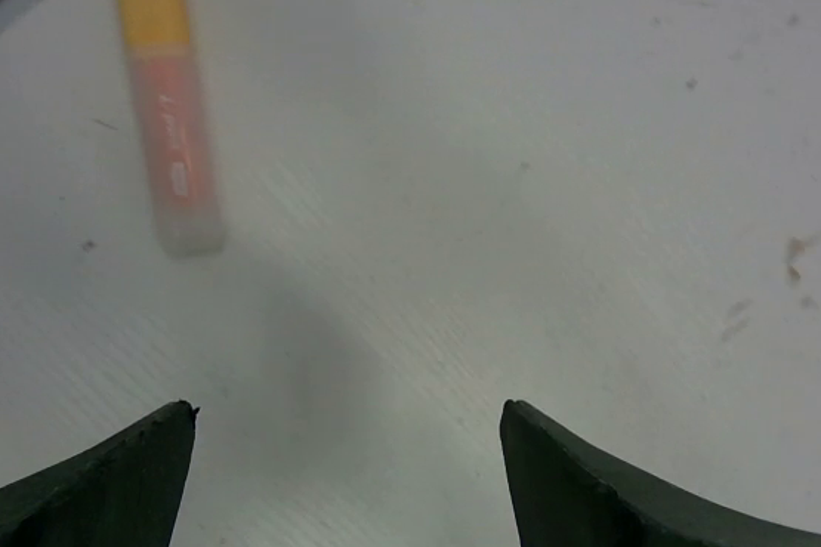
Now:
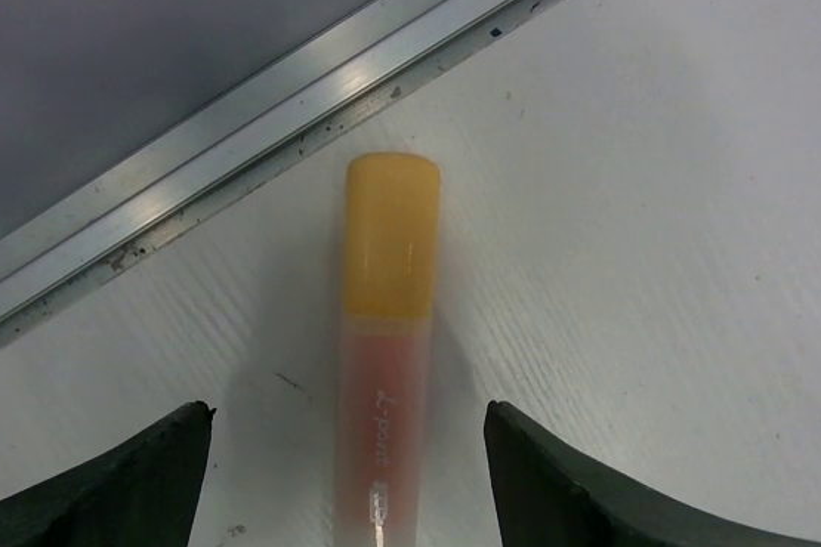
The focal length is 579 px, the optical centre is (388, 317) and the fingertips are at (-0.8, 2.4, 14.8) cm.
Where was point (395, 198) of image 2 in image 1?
out of view
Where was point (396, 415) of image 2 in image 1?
[177, 112]
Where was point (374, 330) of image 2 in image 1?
[151, 52]
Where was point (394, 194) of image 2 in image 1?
out of view
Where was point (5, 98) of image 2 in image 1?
out of view
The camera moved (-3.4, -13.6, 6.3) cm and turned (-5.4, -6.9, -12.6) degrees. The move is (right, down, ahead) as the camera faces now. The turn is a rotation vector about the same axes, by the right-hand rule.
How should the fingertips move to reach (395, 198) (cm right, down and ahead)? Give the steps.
Match in image 1: out of view, so can't triangulate
Estimated depth ≈ 14.1 cm
Right of the camera = (x - centre x) · depth / focal length = (395 - 388) · 14.1 / 579 = 0.2 cm
Down from the camera = (y - centre y) · depth / focal length = (198 - 317) · 14.1 / 579 = -2.9 cm
From the fingertips = (right, down, depth) - fingertips = (0.2, -2.9, 14.1) - (-0.8, 2.4, 14.8) = (1.0, -5.3, -0.7) cm
Would closing now pinch that exact spot? no
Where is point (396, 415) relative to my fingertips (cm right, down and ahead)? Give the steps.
Match in image 1: (177, 112)
Lens distortion: small
With the camera's turn undone = (177, 112) rotated by (5.4, 6.9, 12.6) degrees = (301, 22)
Parallax in y = 22 - 415 = -393 px
Pixels from centre = 22 - 317 = -295 px
Depth = (focal length · move down - pixels from centre · move ahead) / parallax = (579 · (-13.6) - (-295) · 6.3) / (-393) = (-7874.4 - (-1858.5)) / (-393) = -6015.9 / (-393) = 15.3 cm
Right of the camera = (x - centre x) · depth / focal length = (396 - 388) · 15.3 / 579 = 0.2 cm
Down from the camera = (y - centre y) · depth / focal length = (415 - 317) · 15.3 / 579 = 2.6 cm
From the fingertips = (right, down, depth) - fingertips = (0.2, 2.6, 15.3) - (-0.8, 2.4, 14.8) = (1.0, 0.2, 0.5) cm
Would closing now pinch that exact spot? yes
